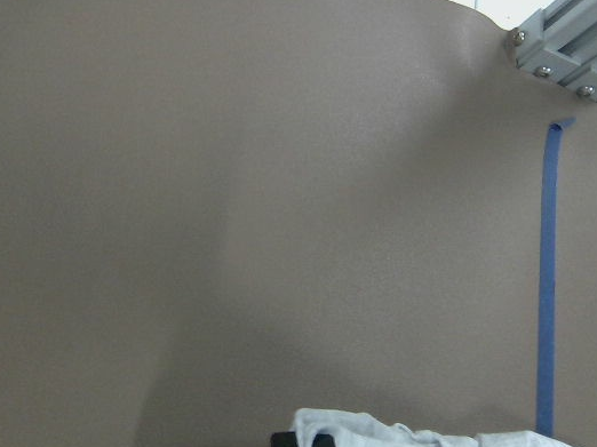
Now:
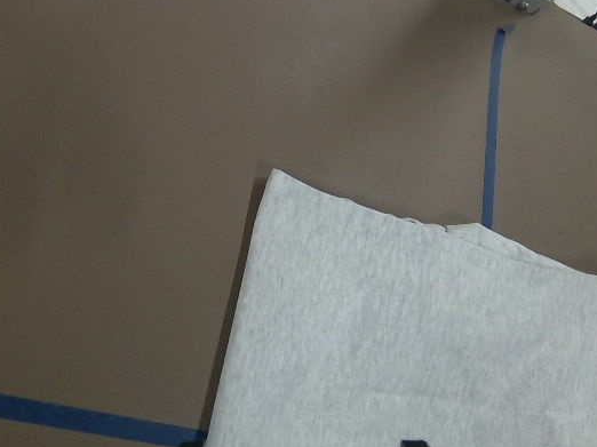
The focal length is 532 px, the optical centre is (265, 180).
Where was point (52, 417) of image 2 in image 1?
out of view
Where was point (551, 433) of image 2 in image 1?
out of view
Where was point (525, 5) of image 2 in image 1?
[588, 90]
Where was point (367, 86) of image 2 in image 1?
[359, 214]
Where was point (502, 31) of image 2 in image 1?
[557, 127]
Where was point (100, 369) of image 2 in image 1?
out of view
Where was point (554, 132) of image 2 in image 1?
out of view
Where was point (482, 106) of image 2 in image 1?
[531, 236]
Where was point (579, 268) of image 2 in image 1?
out of view
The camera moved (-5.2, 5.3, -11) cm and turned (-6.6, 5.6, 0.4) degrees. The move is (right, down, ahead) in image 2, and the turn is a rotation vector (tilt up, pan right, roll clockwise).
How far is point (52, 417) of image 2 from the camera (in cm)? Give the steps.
Same point in image 1: out of view, so can't triangulate
Estimated depth: about 25.3 cm
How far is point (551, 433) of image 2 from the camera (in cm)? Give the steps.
Same point in image 1: out of view, so can't triangulate
Estimated depth: about 35.9 cm
